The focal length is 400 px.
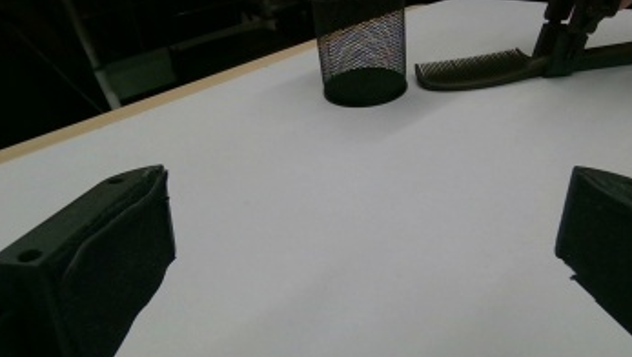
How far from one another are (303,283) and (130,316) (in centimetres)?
13.5

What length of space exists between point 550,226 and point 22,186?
0.39 metres

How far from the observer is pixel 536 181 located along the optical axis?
248 mm

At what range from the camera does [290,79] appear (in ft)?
1.50

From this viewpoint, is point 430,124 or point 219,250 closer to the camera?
point 219,250

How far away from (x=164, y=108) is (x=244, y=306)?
0.30 meters

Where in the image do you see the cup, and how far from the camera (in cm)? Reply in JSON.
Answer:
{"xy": [357, 37], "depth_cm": 33.8}

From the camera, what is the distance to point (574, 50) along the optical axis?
354 mm

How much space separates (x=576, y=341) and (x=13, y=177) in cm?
41.7

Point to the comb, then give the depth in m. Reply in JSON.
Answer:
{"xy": [479, 68], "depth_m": 0.383}

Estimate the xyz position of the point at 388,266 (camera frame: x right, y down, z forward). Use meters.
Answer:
(0.039, 0.047, 0.207)

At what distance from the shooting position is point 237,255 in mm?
231

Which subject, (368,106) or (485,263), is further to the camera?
(368,106)

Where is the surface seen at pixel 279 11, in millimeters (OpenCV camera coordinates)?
(-134, -620, 1477)

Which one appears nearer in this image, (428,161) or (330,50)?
(428,161)

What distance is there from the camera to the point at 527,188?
0.24m

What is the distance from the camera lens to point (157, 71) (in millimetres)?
1638

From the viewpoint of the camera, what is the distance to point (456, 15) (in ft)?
1.97

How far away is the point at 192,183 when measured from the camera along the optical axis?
30.2cm
